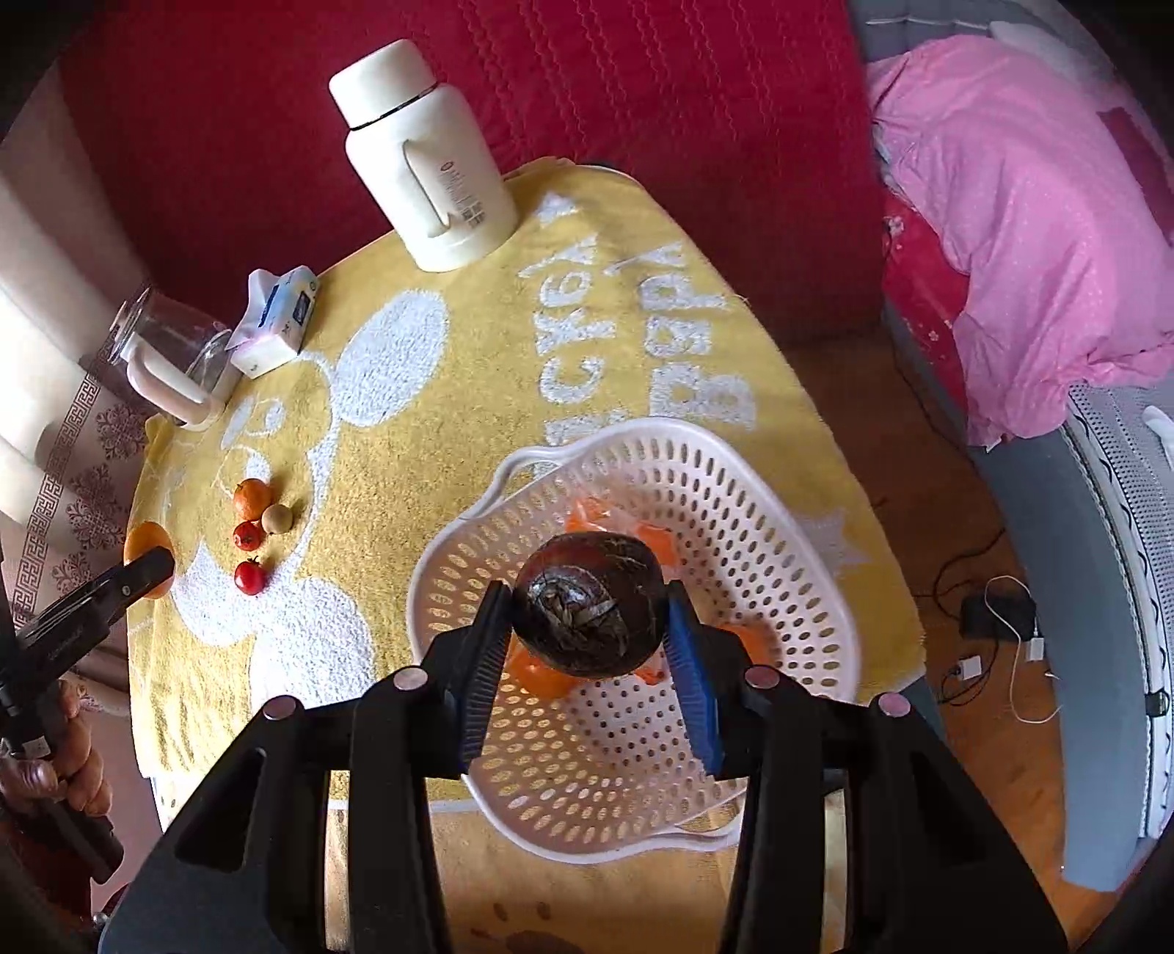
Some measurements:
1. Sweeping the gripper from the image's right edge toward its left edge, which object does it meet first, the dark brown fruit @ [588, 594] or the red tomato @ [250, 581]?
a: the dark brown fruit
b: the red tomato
a
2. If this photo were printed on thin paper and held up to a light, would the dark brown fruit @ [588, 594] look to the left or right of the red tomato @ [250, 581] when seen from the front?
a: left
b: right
b
